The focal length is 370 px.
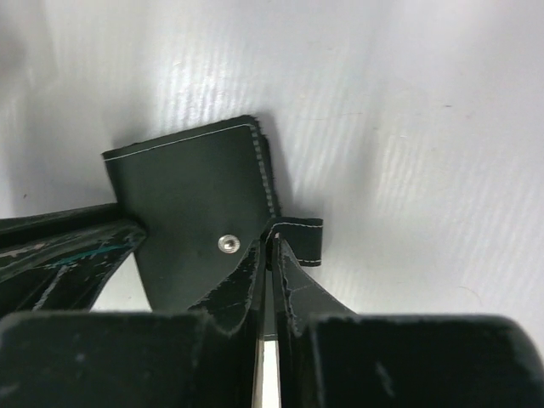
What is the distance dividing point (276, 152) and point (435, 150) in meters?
0.066

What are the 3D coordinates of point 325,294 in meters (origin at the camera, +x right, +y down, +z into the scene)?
(0.013, 0.022, 0.090)

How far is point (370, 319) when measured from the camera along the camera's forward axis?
0.111ft

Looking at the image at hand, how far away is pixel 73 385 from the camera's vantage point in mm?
30

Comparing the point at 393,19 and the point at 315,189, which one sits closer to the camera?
the point at 393,19

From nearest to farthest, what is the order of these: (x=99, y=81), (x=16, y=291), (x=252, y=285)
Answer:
(x=252, y=285)
(x=16, y=291)
(x=99, y=81)

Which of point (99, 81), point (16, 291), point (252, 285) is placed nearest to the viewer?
point (252, 285)

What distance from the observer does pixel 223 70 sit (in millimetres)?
155

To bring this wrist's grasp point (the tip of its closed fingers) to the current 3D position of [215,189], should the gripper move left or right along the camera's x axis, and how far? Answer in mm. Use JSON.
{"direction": "left", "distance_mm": 24}

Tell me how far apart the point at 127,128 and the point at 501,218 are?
0.170 metres

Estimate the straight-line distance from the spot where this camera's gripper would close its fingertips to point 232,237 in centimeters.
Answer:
2.5

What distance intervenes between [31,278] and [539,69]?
8.20 inches

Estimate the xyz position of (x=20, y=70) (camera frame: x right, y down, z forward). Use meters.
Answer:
(-0.118, -0.062, 0.171)

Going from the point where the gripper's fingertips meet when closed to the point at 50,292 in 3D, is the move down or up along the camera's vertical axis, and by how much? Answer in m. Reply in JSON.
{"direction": "down", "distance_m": 0.019}

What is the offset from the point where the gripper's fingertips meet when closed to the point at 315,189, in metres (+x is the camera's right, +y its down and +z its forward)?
(0.021, -0.024, 0.015)

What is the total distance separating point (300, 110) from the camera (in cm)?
15.5

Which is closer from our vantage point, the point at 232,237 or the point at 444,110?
the point at 444,110

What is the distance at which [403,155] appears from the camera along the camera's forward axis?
153 mm

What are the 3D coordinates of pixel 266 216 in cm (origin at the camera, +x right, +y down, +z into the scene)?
(-0.2, 0.5, 16.3)

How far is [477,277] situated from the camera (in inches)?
6.45

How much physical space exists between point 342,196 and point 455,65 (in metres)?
0.067

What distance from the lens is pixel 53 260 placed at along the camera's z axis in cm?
14.5

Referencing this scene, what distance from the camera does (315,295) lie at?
88mm

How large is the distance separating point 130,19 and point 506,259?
0.632 ft

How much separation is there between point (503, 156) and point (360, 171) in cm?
5.6

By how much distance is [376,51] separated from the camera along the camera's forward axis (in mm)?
143
